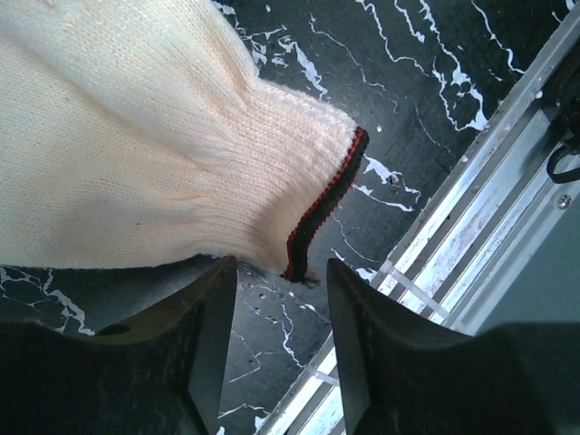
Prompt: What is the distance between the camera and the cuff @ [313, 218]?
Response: 13.9 centimeters.

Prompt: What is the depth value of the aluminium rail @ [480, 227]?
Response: 21.8 centimeters.

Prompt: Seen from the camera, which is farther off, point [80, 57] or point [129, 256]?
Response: Point [129, 256].

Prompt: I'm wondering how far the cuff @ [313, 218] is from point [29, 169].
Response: 9.8 centimeters.

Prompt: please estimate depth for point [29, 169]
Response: 11.2 centimeters.

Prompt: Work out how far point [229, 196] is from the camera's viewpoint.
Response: 13.6 centimeters.

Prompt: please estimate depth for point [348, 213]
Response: 18.1 centimeters.

